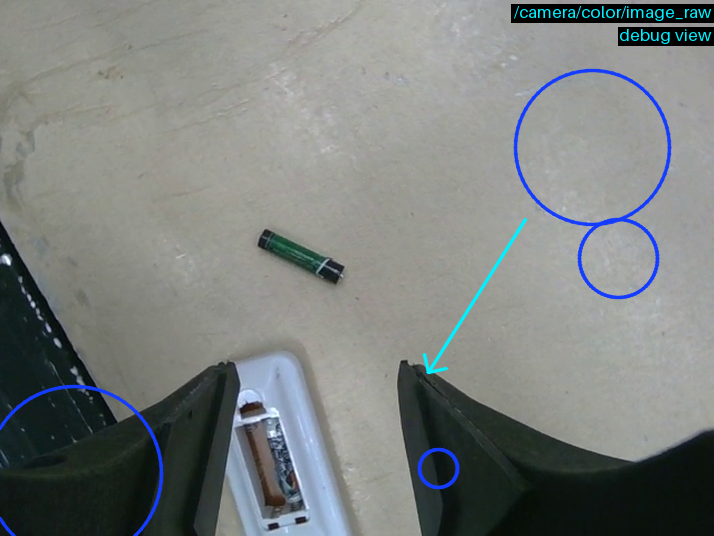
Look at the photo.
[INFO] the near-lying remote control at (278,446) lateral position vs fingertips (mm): left: 19
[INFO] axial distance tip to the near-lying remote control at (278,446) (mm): 14
